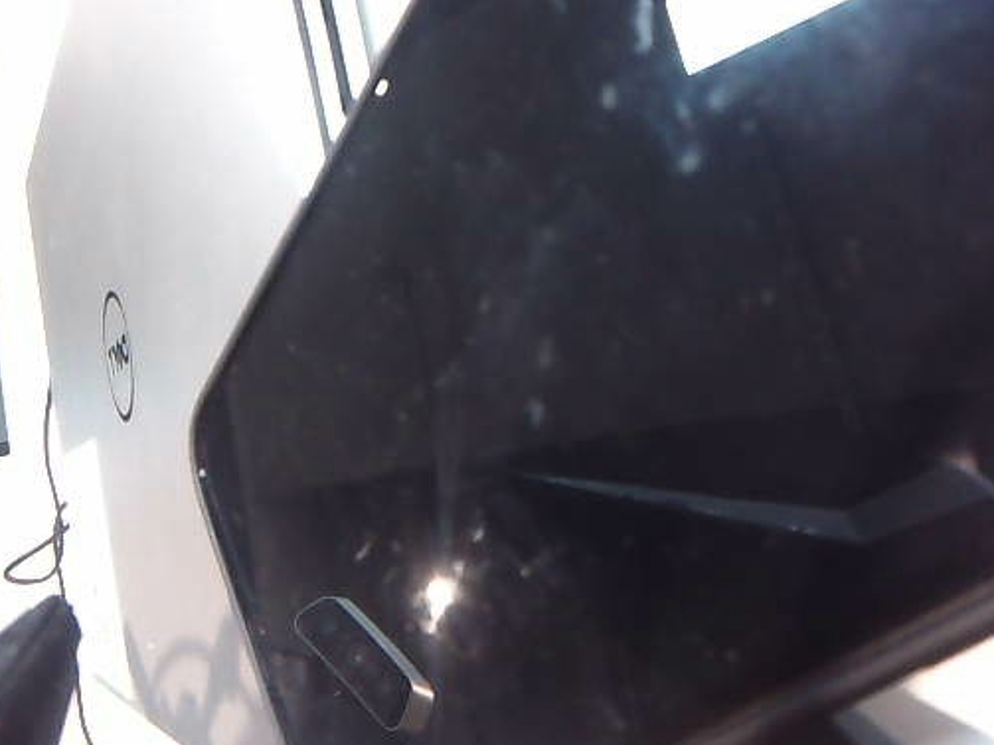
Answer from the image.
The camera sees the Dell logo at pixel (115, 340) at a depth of 0.279 m.
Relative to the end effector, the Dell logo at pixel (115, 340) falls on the left.
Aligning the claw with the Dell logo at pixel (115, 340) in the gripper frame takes 0.105 m to the left and 0.080 m down.
